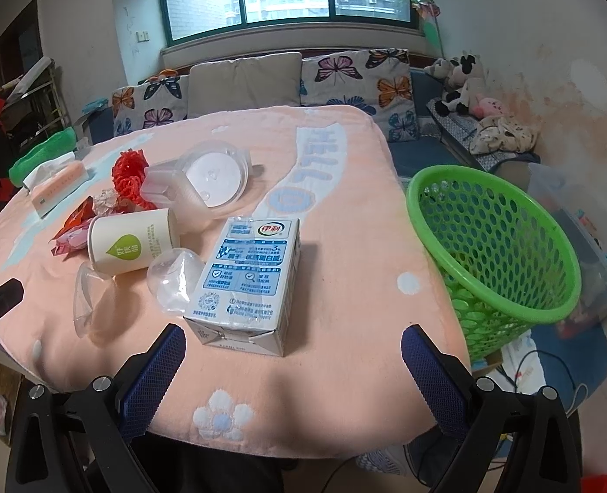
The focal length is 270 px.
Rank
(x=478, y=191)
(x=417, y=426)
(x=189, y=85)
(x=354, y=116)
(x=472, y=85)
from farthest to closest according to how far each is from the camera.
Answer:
(x=189, y=85) > (x=472, y=85) > (x=354, y=116) > (x=478, y=191) > (x=417, y=426)

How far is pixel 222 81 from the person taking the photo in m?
1.097

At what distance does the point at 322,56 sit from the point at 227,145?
42.53 inches

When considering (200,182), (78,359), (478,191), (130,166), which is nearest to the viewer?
(78,359)

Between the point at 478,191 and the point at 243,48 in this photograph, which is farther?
the point at 243,48

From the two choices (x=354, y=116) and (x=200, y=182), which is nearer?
(x=200, y=182)

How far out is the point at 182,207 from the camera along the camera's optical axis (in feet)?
0.829

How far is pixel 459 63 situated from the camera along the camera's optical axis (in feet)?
3.081

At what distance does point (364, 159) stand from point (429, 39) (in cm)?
161.7

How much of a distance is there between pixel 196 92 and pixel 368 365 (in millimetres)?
1423

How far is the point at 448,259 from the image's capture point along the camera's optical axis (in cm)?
21.7

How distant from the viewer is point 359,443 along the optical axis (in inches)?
5.55

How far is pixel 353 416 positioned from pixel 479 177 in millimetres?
382

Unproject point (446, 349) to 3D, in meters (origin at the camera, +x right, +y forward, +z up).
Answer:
(0.109, 0.172, -0.077)

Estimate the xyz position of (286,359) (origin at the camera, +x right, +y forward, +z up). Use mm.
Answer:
(-12, 179, -80)

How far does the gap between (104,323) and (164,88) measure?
4.554 ft

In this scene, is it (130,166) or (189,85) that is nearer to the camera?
(130,166)

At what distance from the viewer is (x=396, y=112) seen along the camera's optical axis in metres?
1.129

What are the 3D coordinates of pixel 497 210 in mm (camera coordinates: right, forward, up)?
(321, 356, 60)

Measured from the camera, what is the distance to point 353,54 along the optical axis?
1.028 m

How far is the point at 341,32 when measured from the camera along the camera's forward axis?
1.501 meters

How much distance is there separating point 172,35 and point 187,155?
229.1 centimetres

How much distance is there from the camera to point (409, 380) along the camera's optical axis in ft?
0.526
